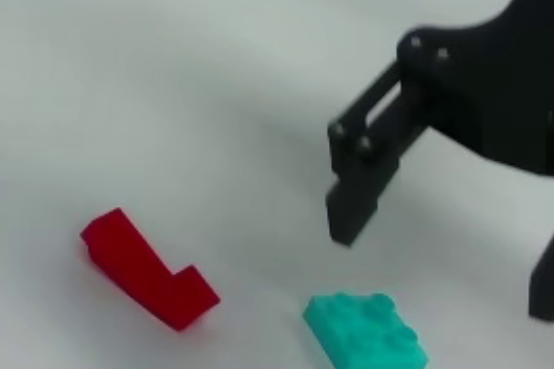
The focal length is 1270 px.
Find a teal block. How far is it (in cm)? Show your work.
Pixel: (368, 334)
Edges: (315, 336), (418, 336)
Span in pixels = 418 − 315 = 103 px
True span ≈ 3.5 cm
Depth = focal length × true span / span in pixels = 1270 × 3.5 / 103 = 43.2 cm
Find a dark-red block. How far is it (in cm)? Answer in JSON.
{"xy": [147, 269], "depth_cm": 42.1}
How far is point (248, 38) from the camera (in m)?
0.626
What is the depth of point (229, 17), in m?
0.640
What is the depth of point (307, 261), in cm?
47.6
